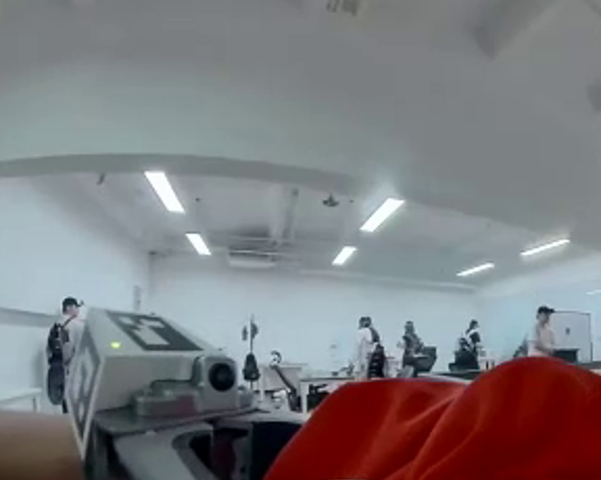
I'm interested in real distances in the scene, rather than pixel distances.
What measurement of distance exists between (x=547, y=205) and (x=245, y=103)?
8.048ft

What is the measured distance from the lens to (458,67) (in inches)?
92.56

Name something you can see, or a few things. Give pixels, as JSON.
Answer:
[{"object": "red clothing", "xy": [568, 422]}]

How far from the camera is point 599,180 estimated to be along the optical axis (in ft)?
7.971

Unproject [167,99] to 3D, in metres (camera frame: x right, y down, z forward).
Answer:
(-0.799, -0.826, 1.953)

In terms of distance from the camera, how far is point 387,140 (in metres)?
2.084

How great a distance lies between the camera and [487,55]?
7.678 feet

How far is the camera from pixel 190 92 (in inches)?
77.90

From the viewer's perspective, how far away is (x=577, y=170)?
2.394 metres

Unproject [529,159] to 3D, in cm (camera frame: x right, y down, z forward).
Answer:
(185.9, -81.7, 228.9)

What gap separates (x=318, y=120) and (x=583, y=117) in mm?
2907

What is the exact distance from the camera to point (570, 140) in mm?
2454

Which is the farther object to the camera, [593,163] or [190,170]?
[593,163]

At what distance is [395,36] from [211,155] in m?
1.623

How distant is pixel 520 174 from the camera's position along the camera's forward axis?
88.00 inches

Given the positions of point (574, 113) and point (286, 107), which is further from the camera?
point (574, 113)

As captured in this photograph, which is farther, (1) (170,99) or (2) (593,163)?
(2) (593,163)

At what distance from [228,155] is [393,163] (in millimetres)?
990
